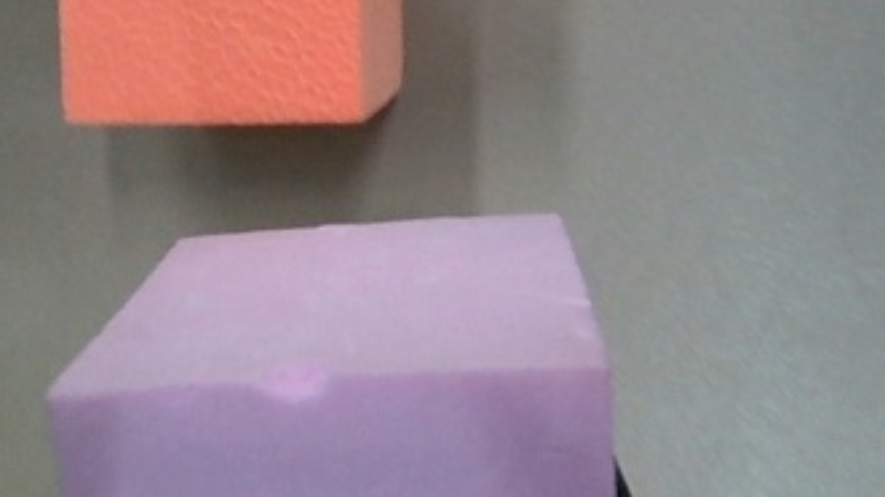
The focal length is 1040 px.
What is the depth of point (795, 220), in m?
0.249
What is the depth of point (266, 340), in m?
0.116
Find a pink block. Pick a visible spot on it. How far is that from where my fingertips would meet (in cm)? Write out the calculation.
Where the fingertips would meet: at (373, 482), depth ~ 16.4 cm
Pink block: at (338, 434), depth ~ 10.5 cm
Forward = object depth - fingertip depth = 10.5 - 16.4 = -5.9 cm
Right of the fingertips ~ 0.0 cm
Down from the fingertips ~ -2.6 cm
Straight-line distance = sqrt(forward**2 + right**2 + down**2) = sqrt((-5.9)**2 + 0.0**2 + (-2.6)**2) = 6.4 cm
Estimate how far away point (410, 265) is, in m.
0.140
